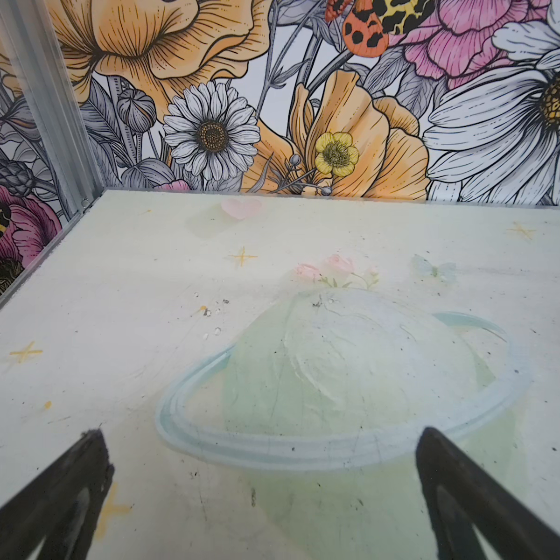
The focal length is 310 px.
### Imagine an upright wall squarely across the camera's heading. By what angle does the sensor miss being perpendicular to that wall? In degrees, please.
48°

